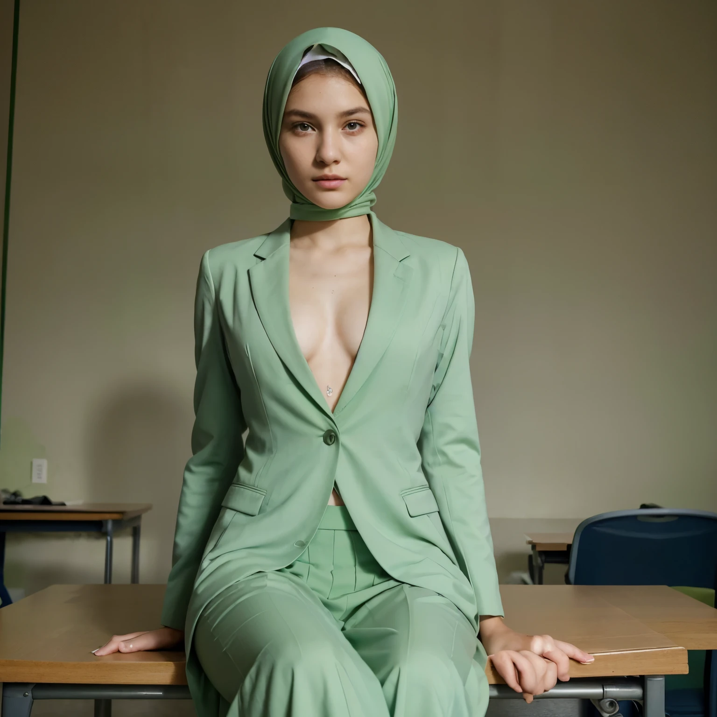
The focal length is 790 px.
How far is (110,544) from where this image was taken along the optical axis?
384 centimetres

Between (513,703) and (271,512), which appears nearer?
(271,512)

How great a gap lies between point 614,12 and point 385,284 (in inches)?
161

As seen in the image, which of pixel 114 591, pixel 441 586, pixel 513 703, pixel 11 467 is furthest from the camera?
pixel 11 467

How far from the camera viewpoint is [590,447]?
450 cm

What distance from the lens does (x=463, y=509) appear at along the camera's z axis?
4.50 feet

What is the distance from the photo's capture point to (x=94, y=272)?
4559 millimetres

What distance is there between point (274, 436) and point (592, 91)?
406 cm

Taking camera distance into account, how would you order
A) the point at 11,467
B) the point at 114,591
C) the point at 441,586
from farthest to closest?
the point at 11,467
the point at 114,591
the point at 441,586

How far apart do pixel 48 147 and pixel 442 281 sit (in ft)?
12.8

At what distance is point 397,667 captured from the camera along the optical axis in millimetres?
1047

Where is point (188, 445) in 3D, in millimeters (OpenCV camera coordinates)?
(-960, 490, 4496)

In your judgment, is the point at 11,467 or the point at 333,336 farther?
the point at 11,467

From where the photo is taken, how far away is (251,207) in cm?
460

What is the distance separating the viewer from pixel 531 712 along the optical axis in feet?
9.86

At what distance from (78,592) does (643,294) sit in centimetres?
371

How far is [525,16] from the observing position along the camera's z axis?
4.66m

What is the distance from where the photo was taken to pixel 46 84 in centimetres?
465

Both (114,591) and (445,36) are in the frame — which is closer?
(114,591)

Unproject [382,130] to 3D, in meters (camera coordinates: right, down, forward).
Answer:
(0.04, -0.40, 1.39)

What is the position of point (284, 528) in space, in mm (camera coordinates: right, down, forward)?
(-115, 267, 1246)

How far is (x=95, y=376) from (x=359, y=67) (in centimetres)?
356

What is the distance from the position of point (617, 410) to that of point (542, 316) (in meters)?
0.68
